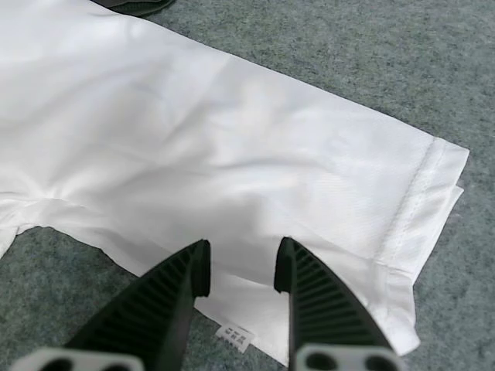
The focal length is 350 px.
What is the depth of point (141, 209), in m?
0.19
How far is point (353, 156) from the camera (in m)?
0.21
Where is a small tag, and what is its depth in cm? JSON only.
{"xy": [236, 335], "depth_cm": 16.4}
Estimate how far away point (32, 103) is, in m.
0.21
